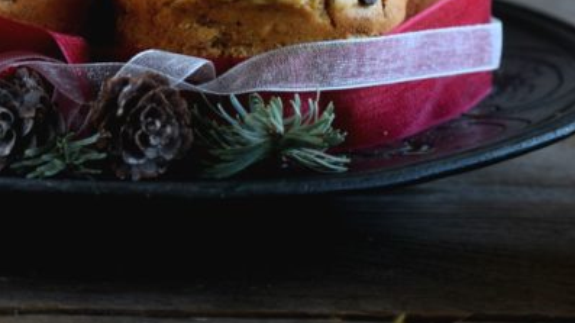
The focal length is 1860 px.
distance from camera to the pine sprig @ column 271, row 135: 0.434 metres
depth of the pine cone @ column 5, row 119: 0.437 metres
